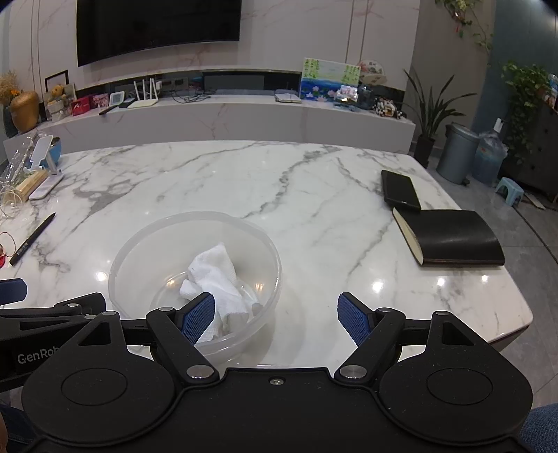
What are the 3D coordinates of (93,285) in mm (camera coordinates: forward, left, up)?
(271, 237, -64)

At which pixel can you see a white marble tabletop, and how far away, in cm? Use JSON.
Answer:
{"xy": [244, 181], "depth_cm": 47.9}

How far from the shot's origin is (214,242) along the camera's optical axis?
292 millimetres

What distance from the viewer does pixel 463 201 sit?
1.36m

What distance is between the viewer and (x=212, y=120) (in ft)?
4.65

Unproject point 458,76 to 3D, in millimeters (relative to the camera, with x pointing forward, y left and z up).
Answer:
(1360, -1394, 1218)

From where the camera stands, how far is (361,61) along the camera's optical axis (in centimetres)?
139.8

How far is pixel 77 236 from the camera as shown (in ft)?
1.09

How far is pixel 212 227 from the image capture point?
286mm

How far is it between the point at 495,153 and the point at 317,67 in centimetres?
154.8

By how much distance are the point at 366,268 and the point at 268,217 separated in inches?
6.46

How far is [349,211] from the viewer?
0.43m

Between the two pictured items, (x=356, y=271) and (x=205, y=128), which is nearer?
(x=356, y=271)

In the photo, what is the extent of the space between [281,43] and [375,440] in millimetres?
1800

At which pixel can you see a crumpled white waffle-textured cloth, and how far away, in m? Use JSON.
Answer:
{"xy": [216, 275], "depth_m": 0.245}

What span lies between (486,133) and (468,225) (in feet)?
6.43

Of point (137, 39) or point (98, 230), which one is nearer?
point (98, 230)

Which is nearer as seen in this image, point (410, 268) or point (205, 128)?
point (410, 268)

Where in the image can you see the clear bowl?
[157,255]

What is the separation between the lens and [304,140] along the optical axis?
5.016 feet
